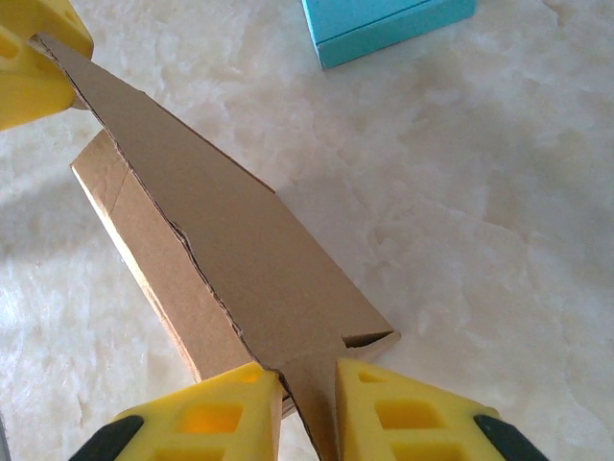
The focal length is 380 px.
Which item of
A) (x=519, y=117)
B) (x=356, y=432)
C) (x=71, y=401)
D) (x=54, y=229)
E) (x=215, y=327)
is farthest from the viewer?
(x=54, y=229)

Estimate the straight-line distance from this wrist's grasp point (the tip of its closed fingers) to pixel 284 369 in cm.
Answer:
1.3

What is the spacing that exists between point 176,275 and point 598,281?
25.0 cm

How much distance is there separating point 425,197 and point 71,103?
22.6 cm

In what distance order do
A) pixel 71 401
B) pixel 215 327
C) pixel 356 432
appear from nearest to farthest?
pixel 356 432 → pixel 215 327 → pixel 71 401

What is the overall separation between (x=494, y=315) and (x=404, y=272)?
6.4 centimetres

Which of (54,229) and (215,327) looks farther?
(54,229)

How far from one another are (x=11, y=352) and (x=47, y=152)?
0.214 m

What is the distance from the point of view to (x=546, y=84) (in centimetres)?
27.5

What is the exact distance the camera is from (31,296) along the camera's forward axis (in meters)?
0.370

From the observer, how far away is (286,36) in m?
0.360

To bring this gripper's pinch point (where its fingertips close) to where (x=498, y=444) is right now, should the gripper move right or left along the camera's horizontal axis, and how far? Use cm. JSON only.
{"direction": "right", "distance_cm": 2.8}

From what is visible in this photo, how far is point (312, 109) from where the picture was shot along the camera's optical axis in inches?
12.99

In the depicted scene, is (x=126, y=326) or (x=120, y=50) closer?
(x=126, y=326)

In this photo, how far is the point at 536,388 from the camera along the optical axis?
230 mm

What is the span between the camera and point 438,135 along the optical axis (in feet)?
0.950

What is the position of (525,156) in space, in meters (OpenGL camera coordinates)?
(0.155, 0.056, -0.267)

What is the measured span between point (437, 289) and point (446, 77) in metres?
0.169

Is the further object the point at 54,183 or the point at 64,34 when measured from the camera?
the point at 54,183

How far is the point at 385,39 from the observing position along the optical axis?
315mm

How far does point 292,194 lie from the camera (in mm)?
315

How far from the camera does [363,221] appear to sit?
29.0 cm

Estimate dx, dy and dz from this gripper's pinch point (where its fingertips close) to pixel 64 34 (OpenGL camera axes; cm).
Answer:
(-11.1, 12.6, -7.6)

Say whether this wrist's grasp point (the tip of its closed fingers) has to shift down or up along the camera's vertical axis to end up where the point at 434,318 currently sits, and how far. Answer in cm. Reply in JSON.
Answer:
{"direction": "down", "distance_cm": 2.2}

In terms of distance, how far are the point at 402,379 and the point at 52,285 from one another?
395mm

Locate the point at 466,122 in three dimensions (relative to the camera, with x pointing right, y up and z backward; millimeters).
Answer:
(121, 85, -286)

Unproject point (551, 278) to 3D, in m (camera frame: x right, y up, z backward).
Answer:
(0.158, -0.028, -0.243)
